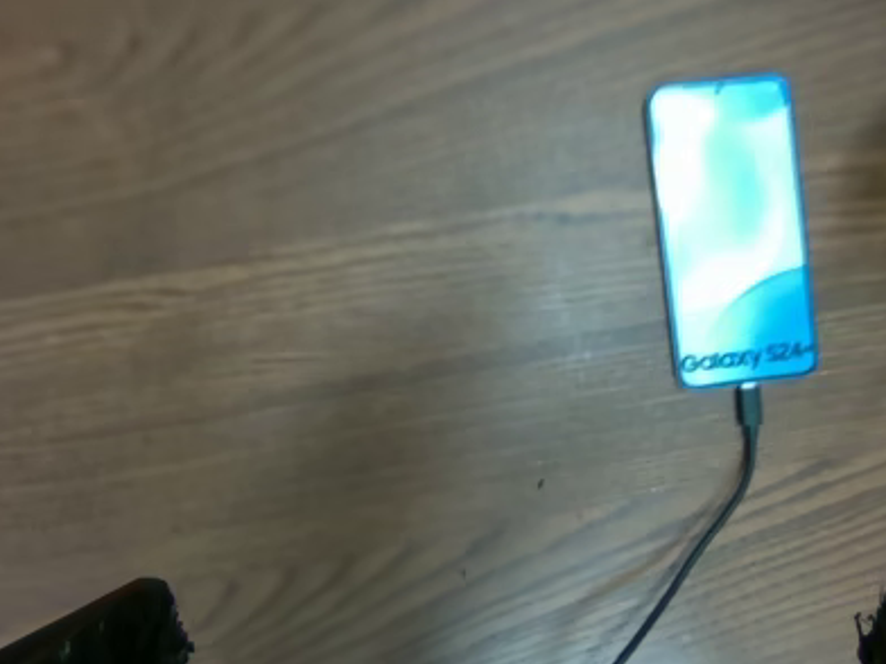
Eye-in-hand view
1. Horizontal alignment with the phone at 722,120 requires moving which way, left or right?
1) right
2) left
1
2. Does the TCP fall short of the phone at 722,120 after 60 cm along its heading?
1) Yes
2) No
2
